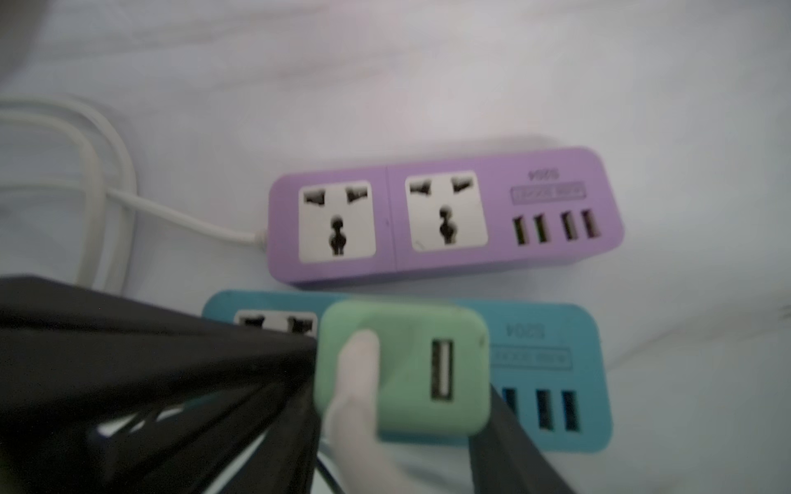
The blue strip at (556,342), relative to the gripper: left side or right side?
right

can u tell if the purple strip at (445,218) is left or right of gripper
right

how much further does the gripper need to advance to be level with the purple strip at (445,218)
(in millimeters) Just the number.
57

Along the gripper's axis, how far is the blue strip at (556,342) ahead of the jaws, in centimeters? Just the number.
1.8

